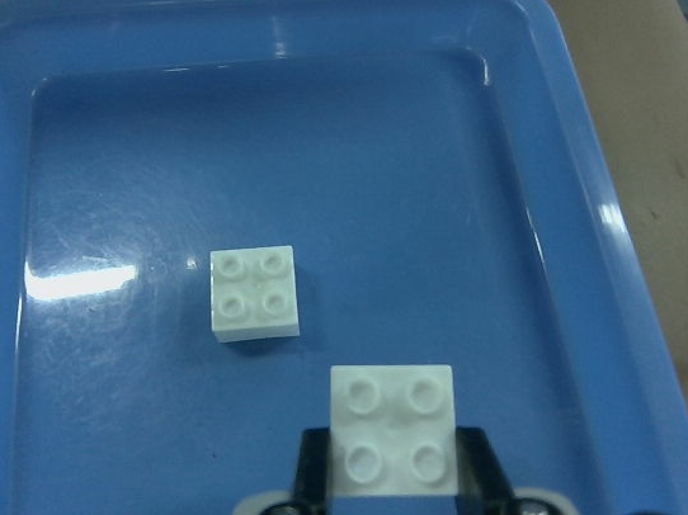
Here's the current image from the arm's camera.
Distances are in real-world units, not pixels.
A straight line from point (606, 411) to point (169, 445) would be 17 cm long.
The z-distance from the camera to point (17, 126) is 26 cm.
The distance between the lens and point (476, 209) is 26 cm.
